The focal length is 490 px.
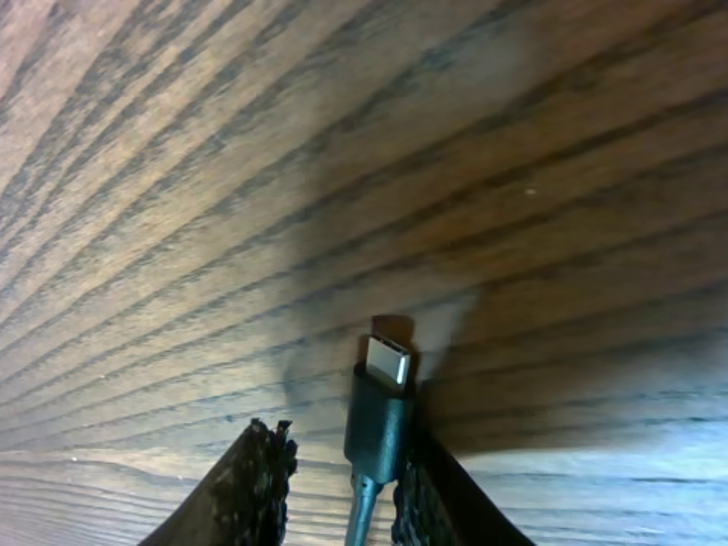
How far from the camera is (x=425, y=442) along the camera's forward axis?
0.085m

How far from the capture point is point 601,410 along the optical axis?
0.078 m

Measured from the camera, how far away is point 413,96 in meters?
0.066

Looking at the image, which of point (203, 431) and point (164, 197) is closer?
point (164, 197)

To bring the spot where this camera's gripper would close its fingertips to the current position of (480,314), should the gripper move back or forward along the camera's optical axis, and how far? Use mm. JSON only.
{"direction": "back", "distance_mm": 17}

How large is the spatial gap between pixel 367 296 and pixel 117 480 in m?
0.135

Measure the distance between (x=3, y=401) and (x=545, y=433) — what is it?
18.2 centimetres

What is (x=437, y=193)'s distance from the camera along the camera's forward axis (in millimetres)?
71

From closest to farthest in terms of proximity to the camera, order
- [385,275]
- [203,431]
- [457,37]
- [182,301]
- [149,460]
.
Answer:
1. [457,37]
2. [385,275]
3. [182,301]
4. [203,431]
5. [149,460]

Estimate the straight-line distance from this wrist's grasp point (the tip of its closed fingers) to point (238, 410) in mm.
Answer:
34

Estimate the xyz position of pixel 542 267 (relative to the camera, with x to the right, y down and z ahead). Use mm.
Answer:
(25, -1, 70)

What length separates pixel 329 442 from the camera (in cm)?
10.9

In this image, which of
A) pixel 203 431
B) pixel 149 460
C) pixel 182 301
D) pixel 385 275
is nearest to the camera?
pixel 385 275

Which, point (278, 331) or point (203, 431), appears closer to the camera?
point (278, 331)

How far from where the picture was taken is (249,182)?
8.3cm

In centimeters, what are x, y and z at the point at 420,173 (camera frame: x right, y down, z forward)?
(0.8, -1.4, 7.0)

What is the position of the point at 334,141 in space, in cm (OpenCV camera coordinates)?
(-0.4, -2.0, 7.3)

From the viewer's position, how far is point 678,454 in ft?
0.251

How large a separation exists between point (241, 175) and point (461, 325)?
1.74 inches

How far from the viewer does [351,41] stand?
0.214 ft

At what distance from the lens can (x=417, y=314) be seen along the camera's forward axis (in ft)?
0.271

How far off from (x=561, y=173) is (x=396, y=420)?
50 mm

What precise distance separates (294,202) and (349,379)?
1.46 inches

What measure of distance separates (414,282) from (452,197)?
0.053ft

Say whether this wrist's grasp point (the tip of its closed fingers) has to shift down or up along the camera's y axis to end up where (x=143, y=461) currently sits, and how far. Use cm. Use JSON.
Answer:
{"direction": "down", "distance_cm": 2.4}

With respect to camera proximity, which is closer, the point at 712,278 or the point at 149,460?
the point at 712,278

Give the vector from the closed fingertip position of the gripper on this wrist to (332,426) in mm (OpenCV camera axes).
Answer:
(-4, -1, 11)
